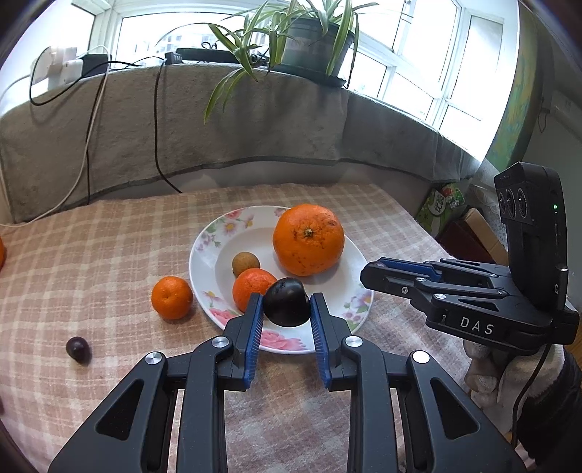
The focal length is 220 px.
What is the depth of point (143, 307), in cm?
17.0
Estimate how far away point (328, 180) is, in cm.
45.8
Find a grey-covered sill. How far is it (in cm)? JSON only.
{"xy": [218, 127], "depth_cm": 29.3}
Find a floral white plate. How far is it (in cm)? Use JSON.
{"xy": [207, 255], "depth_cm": 20.4}
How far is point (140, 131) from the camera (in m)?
0.238
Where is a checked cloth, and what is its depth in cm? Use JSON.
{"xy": [109, 255], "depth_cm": 19.7}
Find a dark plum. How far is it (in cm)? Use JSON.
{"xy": [286, 302], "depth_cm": 10.9}
